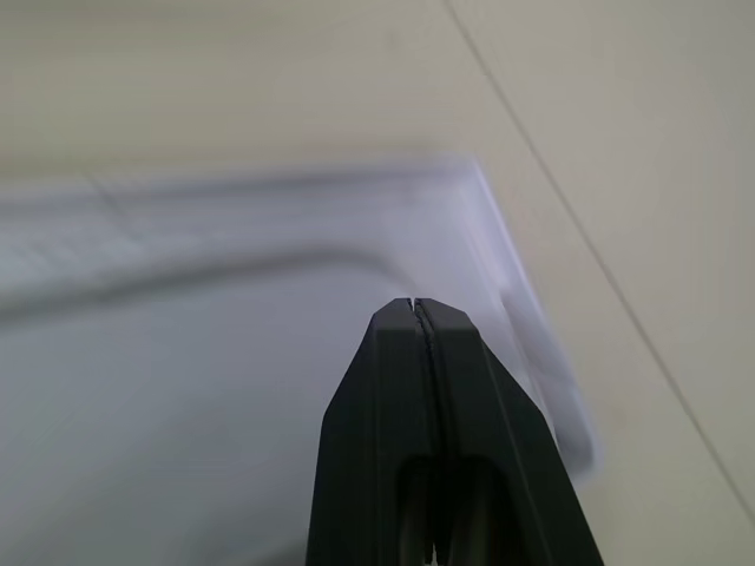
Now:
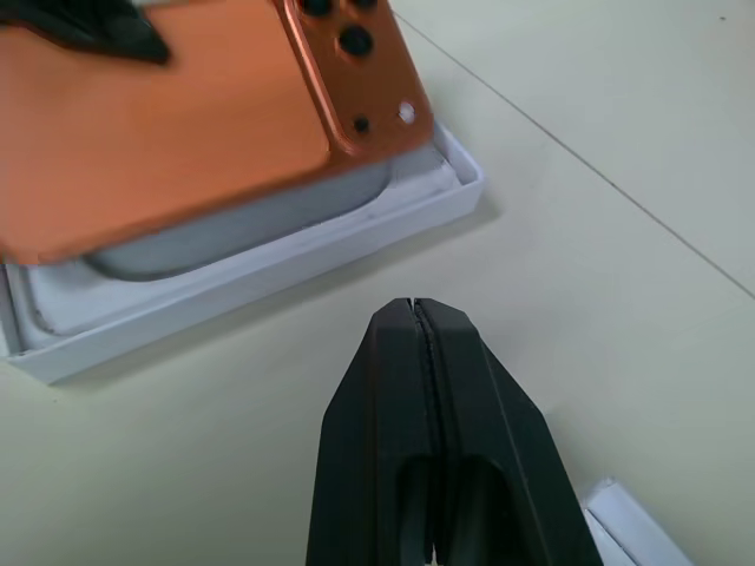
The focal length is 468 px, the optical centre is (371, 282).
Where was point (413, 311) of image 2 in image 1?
on the gripper
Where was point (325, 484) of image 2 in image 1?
on the gripper
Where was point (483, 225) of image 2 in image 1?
hidden
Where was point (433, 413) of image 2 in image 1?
on the gripper
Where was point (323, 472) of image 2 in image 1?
on the gripper
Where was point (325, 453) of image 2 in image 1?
on the gripper
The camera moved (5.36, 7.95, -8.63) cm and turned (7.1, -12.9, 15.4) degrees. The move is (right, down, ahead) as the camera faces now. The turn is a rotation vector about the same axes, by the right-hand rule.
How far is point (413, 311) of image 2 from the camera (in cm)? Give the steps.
In image 1: it moves with the camera, so can't triangulate
Depth by eye ≈ 8.6 cm
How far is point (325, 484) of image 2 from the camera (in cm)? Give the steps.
In image 1: it moves with the camera, so can't triangulate
Depth by eye ≈ 5.7 cm
